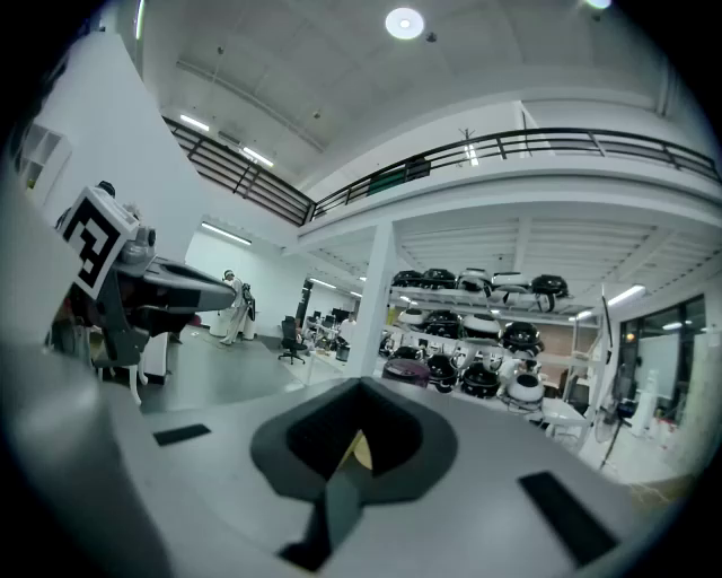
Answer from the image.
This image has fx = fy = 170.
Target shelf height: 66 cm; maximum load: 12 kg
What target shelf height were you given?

66 cm

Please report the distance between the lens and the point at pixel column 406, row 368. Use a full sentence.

The z-distance from the camera to the point at pixel column 406, row 368 is 3.2 feet.

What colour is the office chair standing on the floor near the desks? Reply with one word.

Black

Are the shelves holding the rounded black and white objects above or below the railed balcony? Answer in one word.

Below

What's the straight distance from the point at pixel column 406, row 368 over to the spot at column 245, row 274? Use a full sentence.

In the real scene, the point at pixel column 406, row 368 and the spot at column 245, row 274 are separated by 14.5 feet, point to point.

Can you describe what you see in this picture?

A fisheye view of a large, white, two-level indoor workspace, with shelves of rounded black and white objects, a railed balcony above, office chairs and desks in the background, and a grey surface with a dark cut-out up close.

